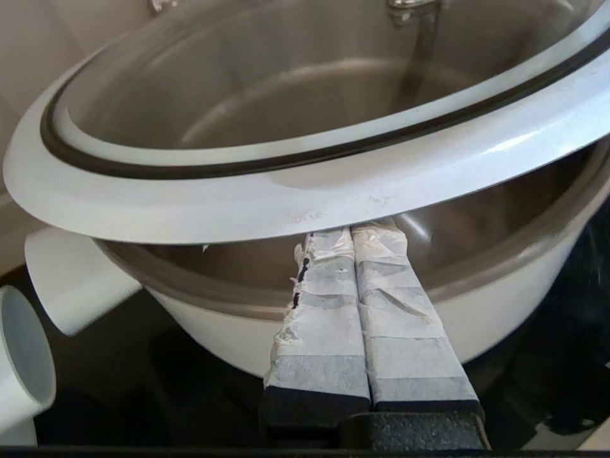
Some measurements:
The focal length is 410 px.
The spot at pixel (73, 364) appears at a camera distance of 28.7 cm.
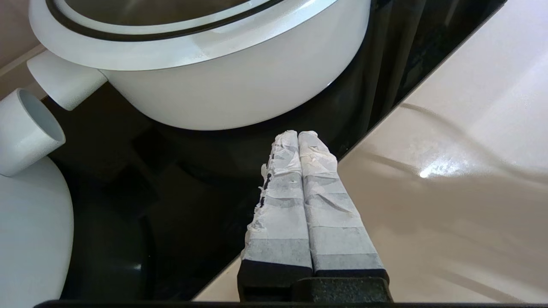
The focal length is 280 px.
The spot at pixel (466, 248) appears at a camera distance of 20.8 cm.
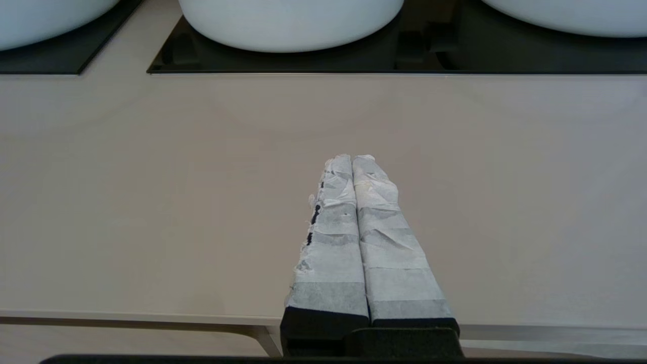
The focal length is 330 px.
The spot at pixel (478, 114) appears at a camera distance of 34.3 cm.
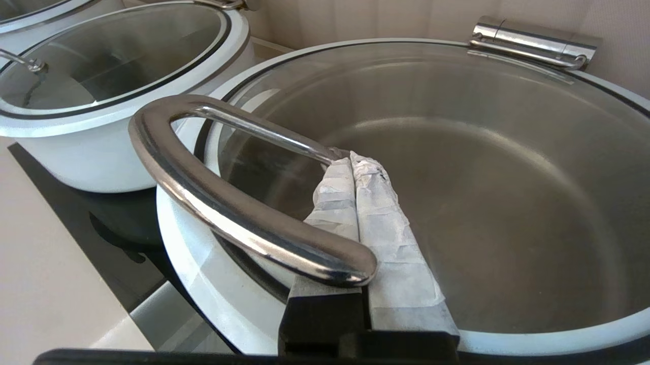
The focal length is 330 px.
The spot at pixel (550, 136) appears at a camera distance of 26.2 cm.
